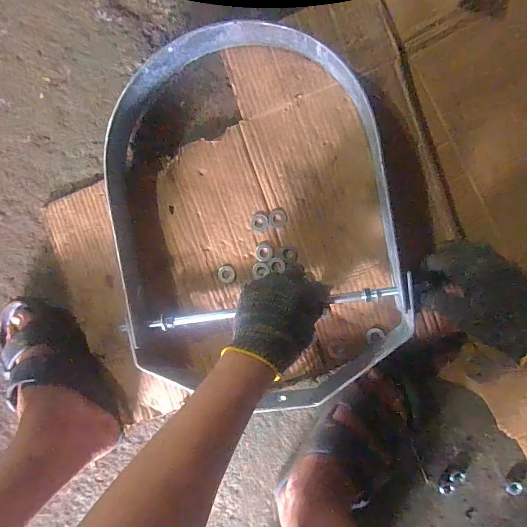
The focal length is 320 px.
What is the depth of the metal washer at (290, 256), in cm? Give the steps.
Endpoints: (290, 246), (290, 263)
Actual size ≈ 2.5 cm
Size in the image = 263 - 246 = 17 px
Distance from the camera = focal length · actual size / size in the image = 320 · 2.5 / 17 = 47.1 cm
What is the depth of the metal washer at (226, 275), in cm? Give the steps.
Endpoints: (226, 264), (226, 284)
Actual size ≈ 2.8 cm
Size in the image = 284 - 264 = 20 px
Distance from the camera = focal length · actual size / size in the image = 320 · 2.8 / 20 = 44.8 cm
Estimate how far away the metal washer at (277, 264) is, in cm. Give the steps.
Endpoints: (268, 264), (285, 264)
Actual size ≈ 2.5 cm
Size in the image = 285 - 268 = 17 px
Distance from the camera = focal length · actual size / size in the image = 320 · 2.5 / 17 = 47.1 cm
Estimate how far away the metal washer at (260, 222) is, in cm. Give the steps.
Endpoints: (260, 212), (260, 232)
Actual size ≈ 2.9 cm
Size in the image = 232 - 212 = 20 px
Distance from the camera = focal length · actual size / size in the image = 320 · 2.9 / 20 = 46.4 cm
